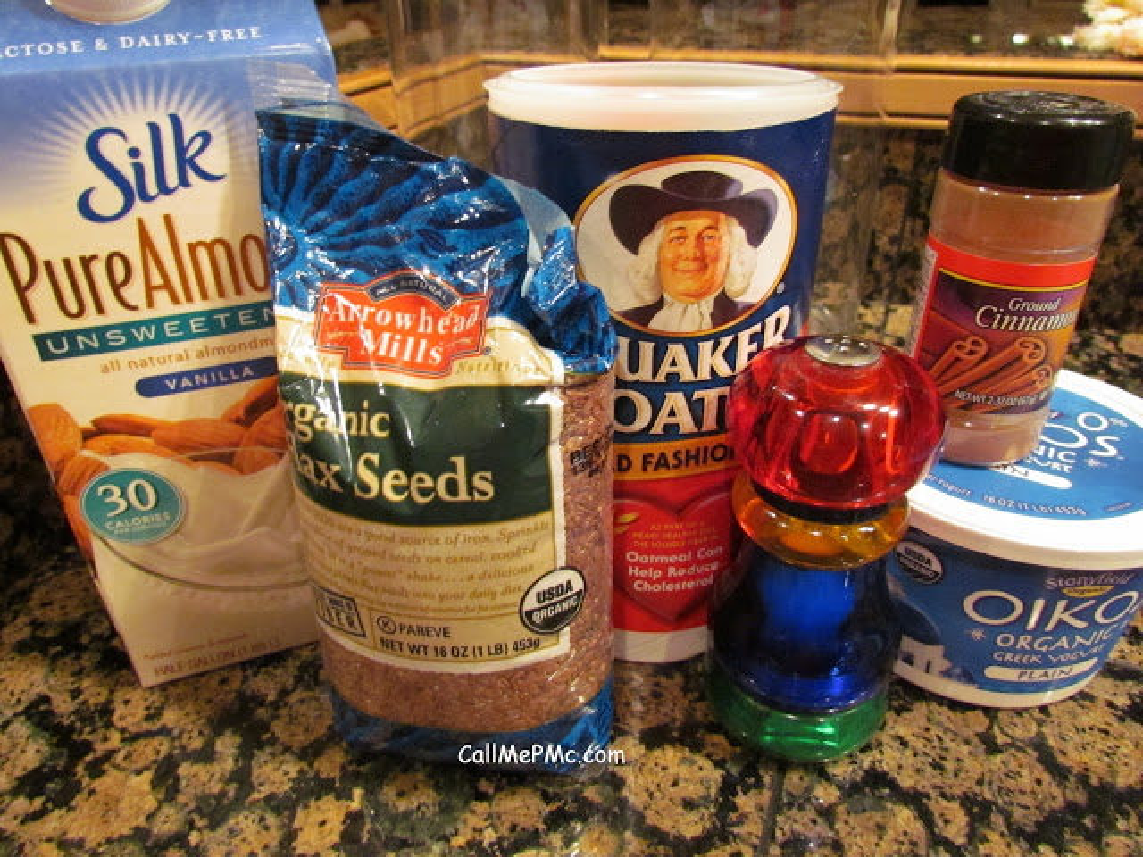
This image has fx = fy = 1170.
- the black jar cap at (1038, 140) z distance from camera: 333 mm
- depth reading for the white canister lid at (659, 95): 325 mm
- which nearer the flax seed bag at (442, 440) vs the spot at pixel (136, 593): the flax seed bag at (442, 440)
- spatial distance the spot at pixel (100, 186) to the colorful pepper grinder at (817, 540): 229 mm
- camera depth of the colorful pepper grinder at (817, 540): 339 mm
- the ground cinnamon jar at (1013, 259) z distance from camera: 359 mm
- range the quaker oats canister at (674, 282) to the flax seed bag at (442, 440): 84 mm
